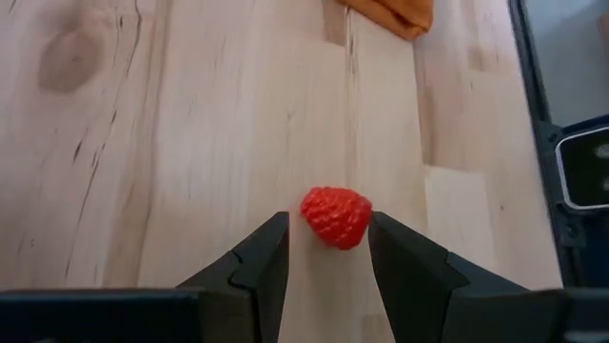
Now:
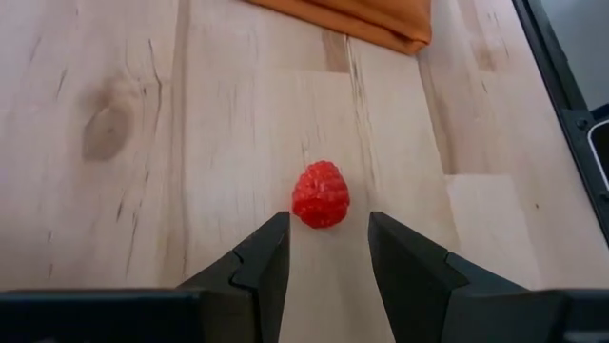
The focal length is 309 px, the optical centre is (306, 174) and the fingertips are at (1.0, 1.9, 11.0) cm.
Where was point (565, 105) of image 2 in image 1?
[539, 117]
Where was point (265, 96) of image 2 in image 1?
[256, 54]
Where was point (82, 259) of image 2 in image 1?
[26, 199]
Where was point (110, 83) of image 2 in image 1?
[81, 5]
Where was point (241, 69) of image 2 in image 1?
[233, 19]
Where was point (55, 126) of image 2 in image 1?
[5, 39]
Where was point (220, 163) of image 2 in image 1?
[198, 116]
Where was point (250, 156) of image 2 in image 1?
[232, 115]
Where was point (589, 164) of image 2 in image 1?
[553, 174]
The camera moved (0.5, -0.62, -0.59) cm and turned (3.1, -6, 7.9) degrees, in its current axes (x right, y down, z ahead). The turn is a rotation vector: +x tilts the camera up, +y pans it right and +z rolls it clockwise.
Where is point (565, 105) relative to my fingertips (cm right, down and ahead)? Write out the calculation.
Same point in image 1: (539, 117)
Lens distortion: small
With the camera's turn undone = (539, 117) rotated by (-3.1, 6, -7.9) degrees = (581, 94)
Parallax in x = 581 - 565 = 16 px
Pixels from centre = 581 - 306 = 275 px
Depth = (focal length * move right - pixels from centre * move ahead) / parallax = (309 * 0.5 - 275 * (-0.59)) / 16 = (154.5 - (-162.25)) / 16 = 316.75 / 16 = 19.8 cm
Right of the camera: about 16.8 cm
Down from the camera: about -4.5 cm
Offset = (right, down, depth) - fingertips = (16.8, -4.5, 19.8) - (1.0, 1.9, 11.0) = (15.8, -6.4, 8.8) cm
Would closing now pinch that exact spot? no
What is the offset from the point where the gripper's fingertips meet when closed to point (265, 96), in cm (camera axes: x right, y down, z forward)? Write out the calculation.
Same point in image 1: (256, 54)
Lens distortion: small
With the camera's turn undone = (256, 54) rotated by (-3.1, 6, -7.9) degrees = (275, 80)
Parallax in y = 80 - 96 = -16 px
Pixels from centre = 80 - 174 = -94 px
Depth = (focal length * move down - pixels from centre * move ahead) / parallax = (309 * (-0.62) - (-94) * (-0.59)) / (-16) = (-191.58 - 55.46) / (-16) = -247.04 / (-16) = 15.4 cm
Right of the camera = (x - centre x) * depth / focal length = (265 - 306) * 15.4 / 309 = -2.0 cm
Down from the camera = (y - centre y) * depth / focal length = (96 - 174) * 15.4 / 309 = -3.9 cm
Offset = (right, down, depth) - fingertips = (-2.0, -3.9, 15.4) - (1.0, 1.9, 11.0) = (-3.0, -5.8, 4.4) cm
Would closing now pinch that exact spot? no
